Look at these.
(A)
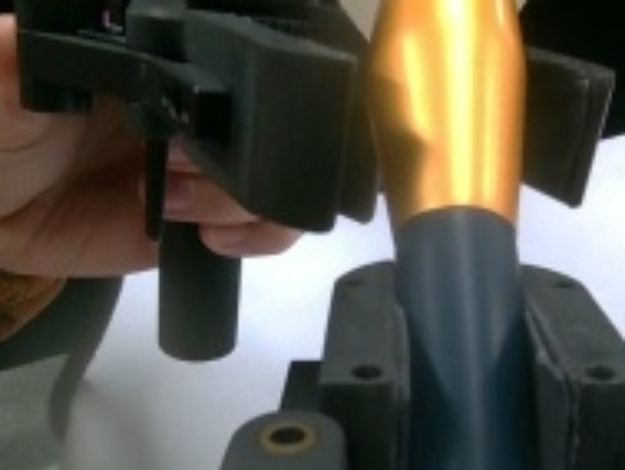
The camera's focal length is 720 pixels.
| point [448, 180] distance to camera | 87mm |
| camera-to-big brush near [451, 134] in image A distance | 90mm |
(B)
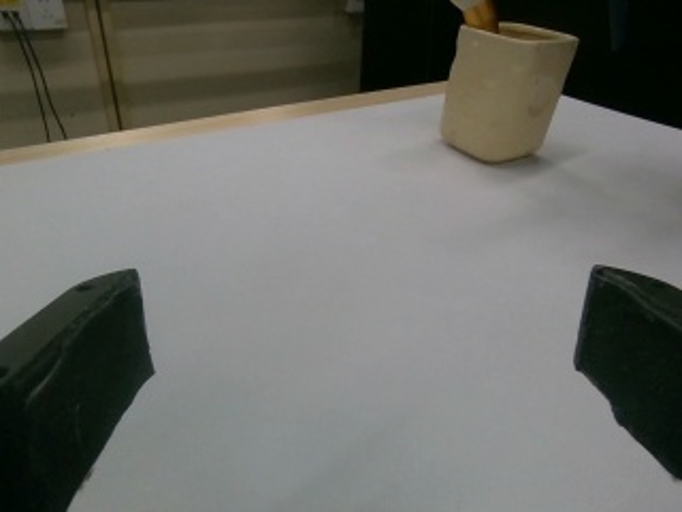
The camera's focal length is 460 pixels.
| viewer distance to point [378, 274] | 284mm |
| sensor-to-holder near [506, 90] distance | 396mm |
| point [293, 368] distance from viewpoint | 217mm |
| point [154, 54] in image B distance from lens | 1372mm |
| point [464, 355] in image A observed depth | 78mm |
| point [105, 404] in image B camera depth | 76mm |
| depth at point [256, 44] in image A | 92mm |
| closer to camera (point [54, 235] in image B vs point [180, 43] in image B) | point [54, 235] in image B |
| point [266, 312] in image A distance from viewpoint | 398mm |
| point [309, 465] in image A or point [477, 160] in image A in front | point [309, 465] in image A |
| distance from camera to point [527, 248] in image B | 324mm |
